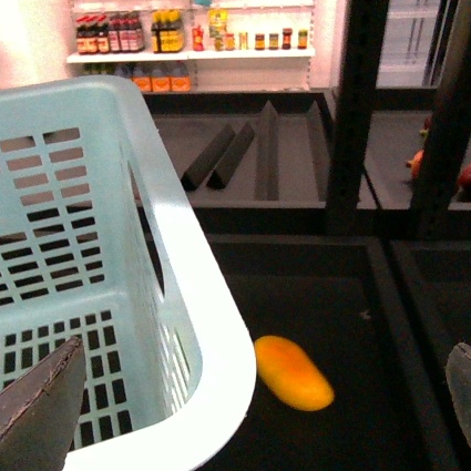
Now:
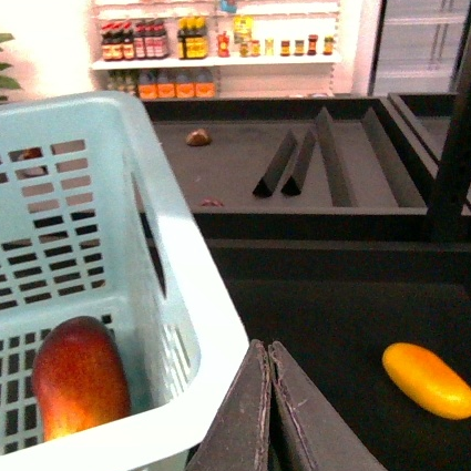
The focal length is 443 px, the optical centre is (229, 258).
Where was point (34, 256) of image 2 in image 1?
[30, 251]
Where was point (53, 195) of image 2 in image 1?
[48, 187]
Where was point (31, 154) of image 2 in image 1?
[23, 143]
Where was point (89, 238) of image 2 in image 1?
[86, 232]
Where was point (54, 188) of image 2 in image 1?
[49, 180]
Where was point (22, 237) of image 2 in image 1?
[16, 231]
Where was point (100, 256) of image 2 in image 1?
[98, 250]
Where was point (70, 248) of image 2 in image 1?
[66, 242]
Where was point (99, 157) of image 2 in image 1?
[94, 146]
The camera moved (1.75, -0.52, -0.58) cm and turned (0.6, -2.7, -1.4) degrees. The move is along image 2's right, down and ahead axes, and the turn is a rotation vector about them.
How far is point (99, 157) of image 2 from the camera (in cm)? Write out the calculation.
In image 1: (94, 146)
Lens distortion: small
Corrected for the turn = (94, 146) rotated by (-0.6, 2.7, 1.4) degrees = (119, 149)
Shift in x = 119 − 99 = 20 px
Pixels from centre = 119 − 229 = -110 px
Depth = (focal length × move right − pixels from centre × move ahead) ÷ shift = (443 × 1.75 − (-110) × (-0.58)) ÷ 20 = (775.25 − 63.8) ÷ 20 = 711.45 ÷ 20 = 35.6 cm
